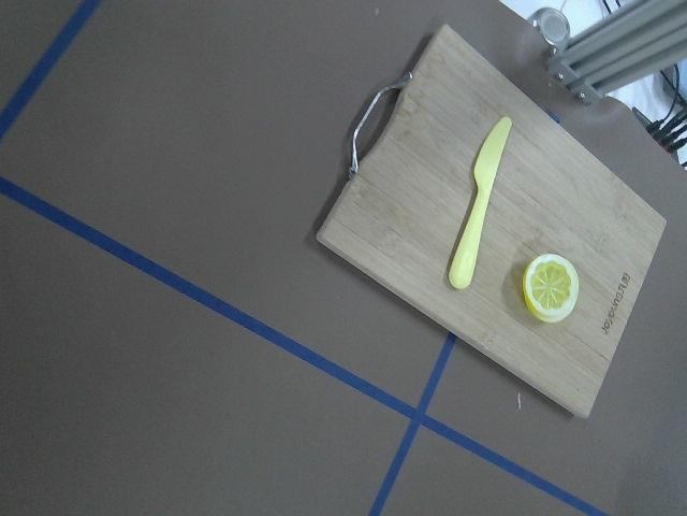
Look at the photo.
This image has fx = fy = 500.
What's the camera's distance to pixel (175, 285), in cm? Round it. Maybe 39 centimeters.
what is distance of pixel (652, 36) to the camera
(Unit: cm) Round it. The camera is 44 centimeters from pixel (652, 36).
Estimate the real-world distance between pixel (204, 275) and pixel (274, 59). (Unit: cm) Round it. 19 centimeters
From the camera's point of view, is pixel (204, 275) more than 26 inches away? no
